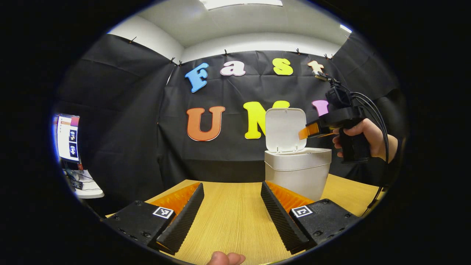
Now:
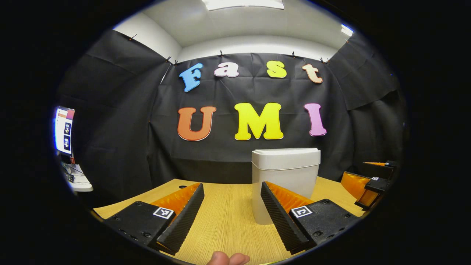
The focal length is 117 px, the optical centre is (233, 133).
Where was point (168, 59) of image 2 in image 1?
[172, 59]
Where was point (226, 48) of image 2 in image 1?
[230, 47]
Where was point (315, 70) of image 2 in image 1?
[321, 67]
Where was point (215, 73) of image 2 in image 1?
[222, 72]
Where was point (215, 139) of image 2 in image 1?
[225, 139]
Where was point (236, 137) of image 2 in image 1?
[246, 136]
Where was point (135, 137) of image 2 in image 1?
[144, 139]
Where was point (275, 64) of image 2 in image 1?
[281, 62]
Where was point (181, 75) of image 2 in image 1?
[186, 75]
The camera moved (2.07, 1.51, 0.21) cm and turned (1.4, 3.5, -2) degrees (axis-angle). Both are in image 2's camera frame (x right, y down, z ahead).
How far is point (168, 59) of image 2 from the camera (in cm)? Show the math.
Match in image 1: (172, 59)
Lens distortion: too large to triangulate
Depth ~ 82.0 cm
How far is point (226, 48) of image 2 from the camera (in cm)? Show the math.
Match in image 1: (230, 47)
Lens distortion: too large to triangulate
Depth ~ 102.1 cm
